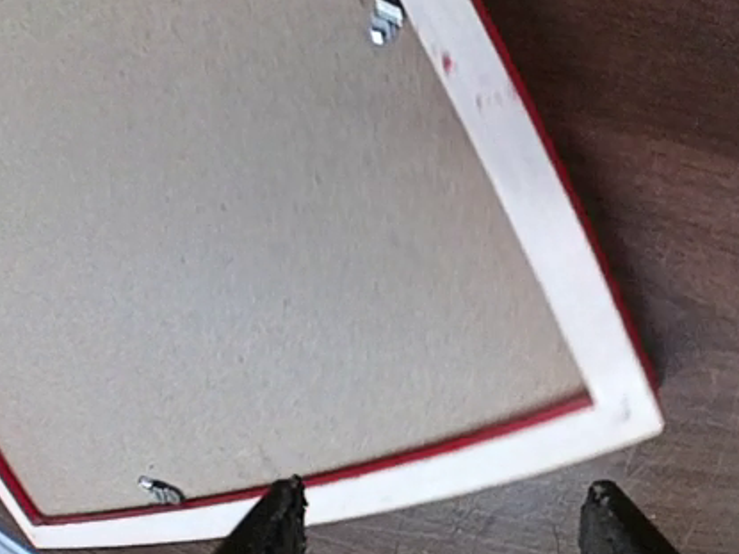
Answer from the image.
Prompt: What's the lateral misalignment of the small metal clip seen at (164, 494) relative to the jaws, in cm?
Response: left 12.3 cm

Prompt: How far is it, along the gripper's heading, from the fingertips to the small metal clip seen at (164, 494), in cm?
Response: 9.4 cm

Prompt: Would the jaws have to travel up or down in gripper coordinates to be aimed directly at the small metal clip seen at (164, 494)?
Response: down

